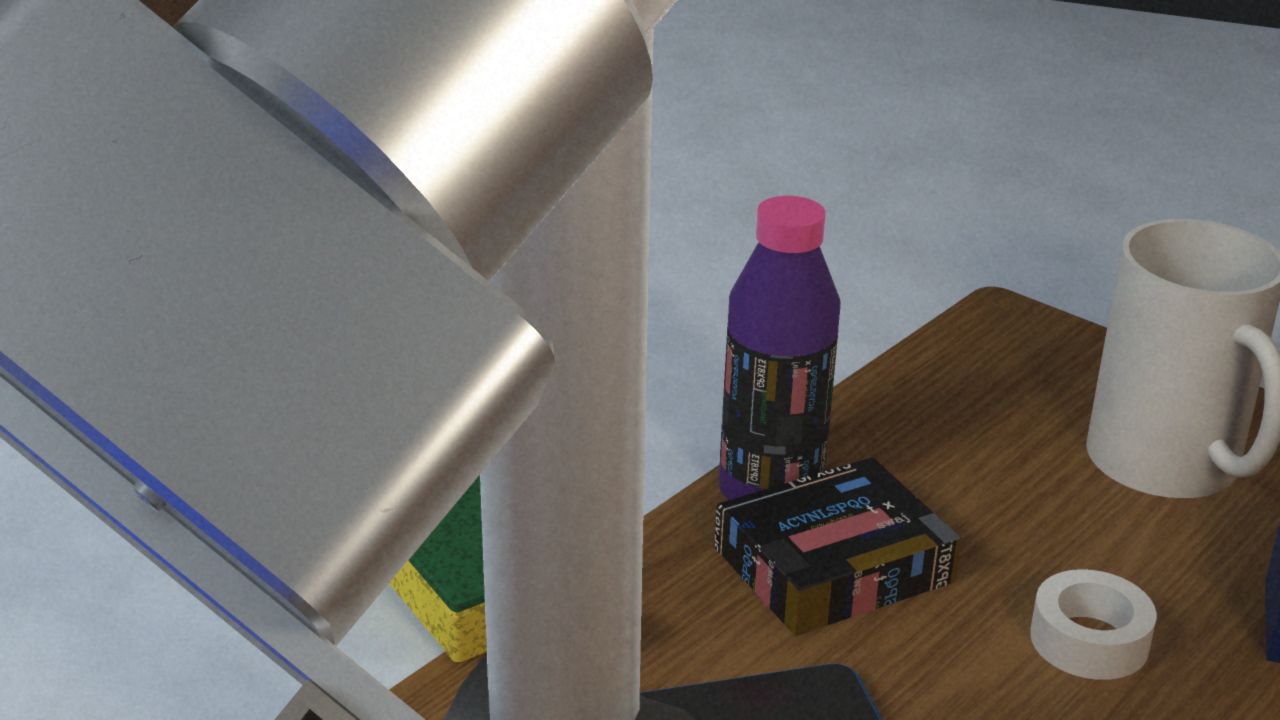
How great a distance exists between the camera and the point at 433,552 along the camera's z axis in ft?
2.585

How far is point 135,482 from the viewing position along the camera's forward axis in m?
0.257

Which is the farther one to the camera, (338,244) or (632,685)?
(632,685)

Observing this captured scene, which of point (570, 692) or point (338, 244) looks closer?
point (338, 244)

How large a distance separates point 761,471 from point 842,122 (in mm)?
459

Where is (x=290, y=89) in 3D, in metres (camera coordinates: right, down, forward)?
(-0.048, -0.037, 0.255)

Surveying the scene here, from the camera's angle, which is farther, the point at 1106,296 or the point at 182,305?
the point at 1106,296

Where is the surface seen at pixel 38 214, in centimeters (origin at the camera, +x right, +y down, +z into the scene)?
(-8.2, -2.0, 25.2)

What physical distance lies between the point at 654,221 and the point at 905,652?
0.410 meters

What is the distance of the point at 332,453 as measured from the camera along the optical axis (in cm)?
25.0

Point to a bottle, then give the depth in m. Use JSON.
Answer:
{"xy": [779, 353], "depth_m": 0.827}

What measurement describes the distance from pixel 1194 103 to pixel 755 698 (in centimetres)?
72.0

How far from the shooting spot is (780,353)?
0.827 metres

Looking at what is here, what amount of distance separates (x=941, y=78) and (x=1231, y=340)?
0.521 metres

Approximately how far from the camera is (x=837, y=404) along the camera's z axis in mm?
957

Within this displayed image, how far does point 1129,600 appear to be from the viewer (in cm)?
79.6

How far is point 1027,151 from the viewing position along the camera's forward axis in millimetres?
1227

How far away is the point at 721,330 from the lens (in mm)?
1019
